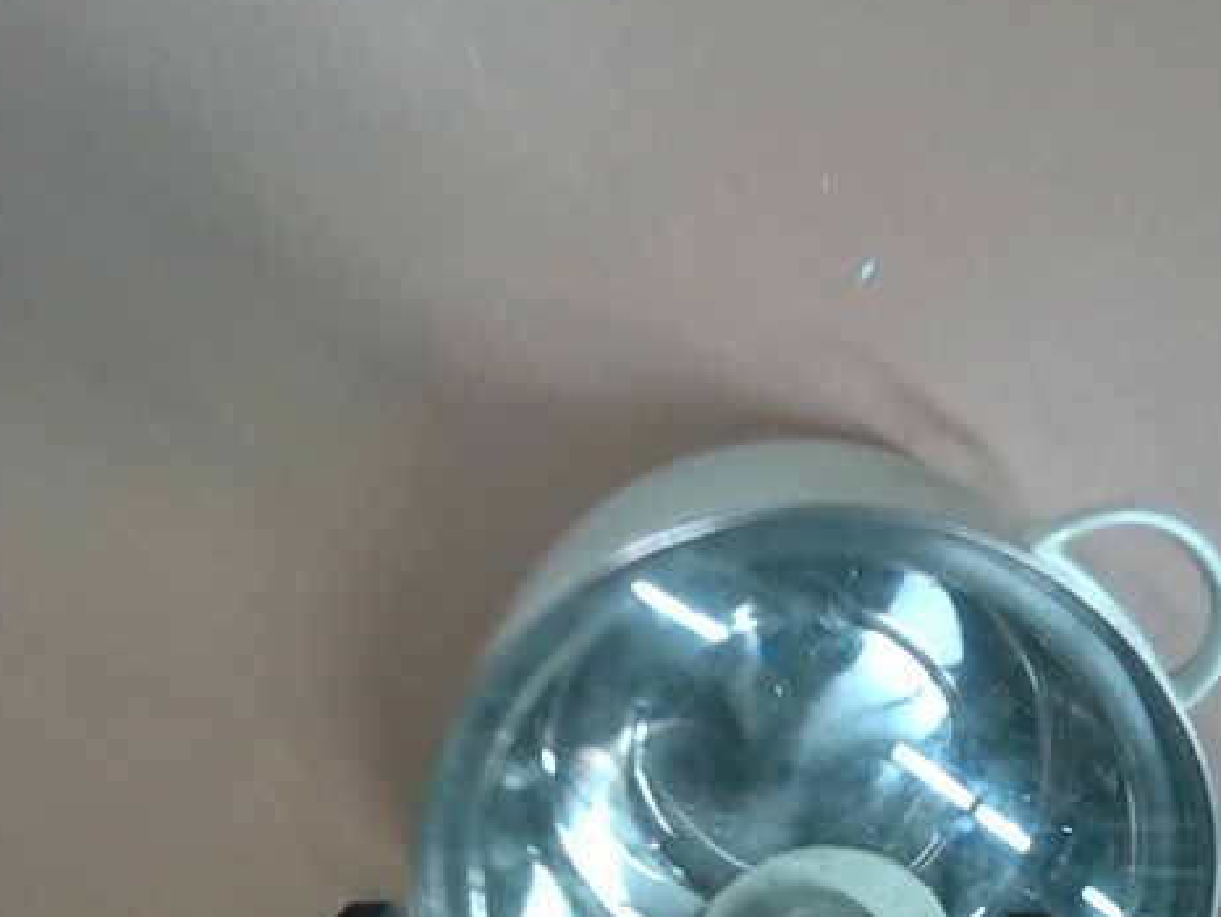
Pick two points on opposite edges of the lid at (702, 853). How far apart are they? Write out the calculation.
Physical size ≈ 23.0 cm
Opposite edges: (421, 850), (1217, 859)
Apparent size = √((1217 - 421)² + (859 - 850)²) = 796 px
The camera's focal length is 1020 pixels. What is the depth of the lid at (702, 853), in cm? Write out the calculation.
Depth = focal length × physical size / apparent size = 1020 × 23.0 / 796 = 29.5 cm
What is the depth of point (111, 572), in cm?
40.5
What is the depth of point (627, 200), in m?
0.376
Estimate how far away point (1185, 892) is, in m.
0.299
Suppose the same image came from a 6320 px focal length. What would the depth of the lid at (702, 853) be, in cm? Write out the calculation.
Depth = focal length × physical size / apparent size = 6320 × 23.0 / 796 = 182.6 cm
